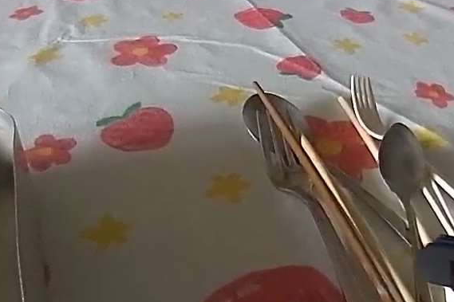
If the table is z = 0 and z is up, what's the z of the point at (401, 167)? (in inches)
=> 0.7 inches.
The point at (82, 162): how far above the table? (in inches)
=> 0.0 inches.
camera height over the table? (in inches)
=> 7.6 inches.
